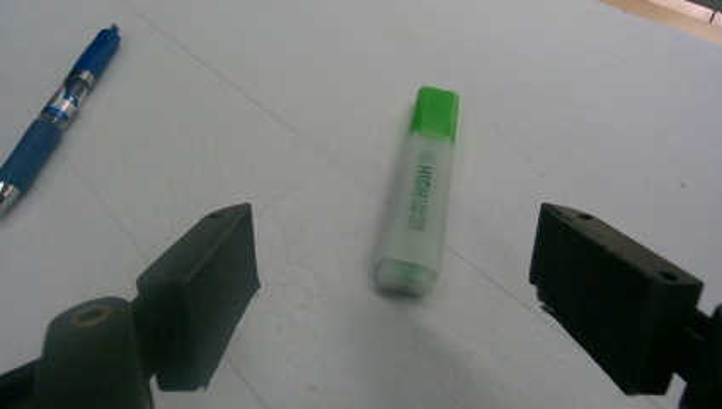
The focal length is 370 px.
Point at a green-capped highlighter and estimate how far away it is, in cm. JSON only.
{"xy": [421, 191], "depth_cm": 16.2}
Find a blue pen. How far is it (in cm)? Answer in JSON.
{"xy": [53, 115], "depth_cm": 18.2}
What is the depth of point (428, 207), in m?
0.157
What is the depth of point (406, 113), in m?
0.214
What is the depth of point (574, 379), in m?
0.134
